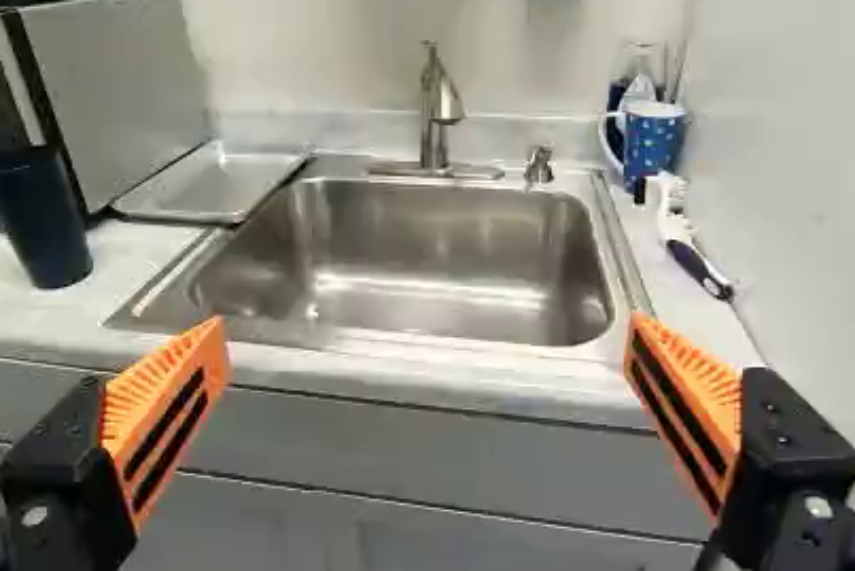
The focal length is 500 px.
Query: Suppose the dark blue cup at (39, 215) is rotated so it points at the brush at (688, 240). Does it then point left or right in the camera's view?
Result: Right
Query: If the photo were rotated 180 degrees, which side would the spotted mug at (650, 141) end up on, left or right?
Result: Left
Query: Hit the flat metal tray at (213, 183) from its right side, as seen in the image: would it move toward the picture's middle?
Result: No
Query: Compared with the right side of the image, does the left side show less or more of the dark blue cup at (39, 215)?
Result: More
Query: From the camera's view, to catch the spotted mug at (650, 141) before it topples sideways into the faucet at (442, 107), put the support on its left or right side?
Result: Left
